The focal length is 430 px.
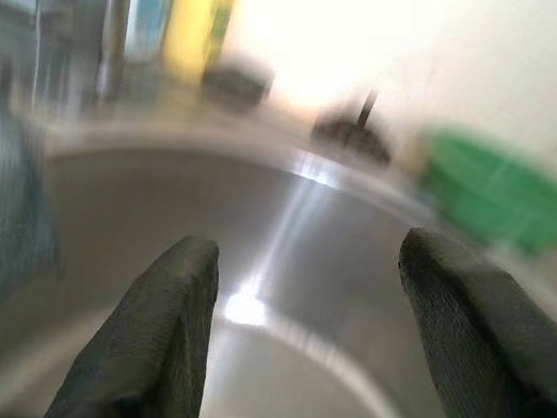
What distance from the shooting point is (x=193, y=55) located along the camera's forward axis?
38.0 cm

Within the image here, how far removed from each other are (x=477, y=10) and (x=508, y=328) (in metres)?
0.365

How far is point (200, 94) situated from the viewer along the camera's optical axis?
14.88 inches

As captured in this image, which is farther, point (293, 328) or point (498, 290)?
point (293, 328)

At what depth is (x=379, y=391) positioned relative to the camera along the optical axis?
0.363m

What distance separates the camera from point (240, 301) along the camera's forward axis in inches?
14.85

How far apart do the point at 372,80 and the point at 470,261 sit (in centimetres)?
34.3

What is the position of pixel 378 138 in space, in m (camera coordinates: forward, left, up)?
(0.394, -0.090, 0.064)

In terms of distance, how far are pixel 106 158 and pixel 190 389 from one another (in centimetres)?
23.8

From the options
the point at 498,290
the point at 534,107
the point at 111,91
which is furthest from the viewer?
the point at 534,107

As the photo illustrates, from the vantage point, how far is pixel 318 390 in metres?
0.374

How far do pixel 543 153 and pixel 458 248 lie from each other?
1.246 ft

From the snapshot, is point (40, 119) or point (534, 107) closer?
point (40, 119)

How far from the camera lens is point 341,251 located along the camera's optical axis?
35.0 cm

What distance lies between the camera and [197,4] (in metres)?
0.357

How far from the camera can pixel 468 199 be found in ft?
0.998

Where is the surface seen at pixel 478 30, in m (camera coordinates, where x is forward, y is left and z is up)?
(0.360, -0.164, 0.147)

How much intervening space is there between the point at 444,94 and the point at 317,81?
0.113 m

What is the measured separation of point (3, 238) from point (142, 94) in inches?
6.39

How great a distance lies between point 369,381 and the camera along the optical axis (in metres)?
0.367

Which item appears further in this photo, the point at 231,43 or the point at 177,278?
the point at 231,43

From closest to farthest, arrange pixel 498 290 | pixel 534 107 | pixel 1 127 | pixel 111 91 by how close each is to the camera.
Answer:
pixel 498 290, pixel 1 127, pixel 111 91, pixel 534 107

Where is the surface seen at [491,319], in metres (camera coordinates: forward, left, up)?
(0.063, -0.031, -0.016)
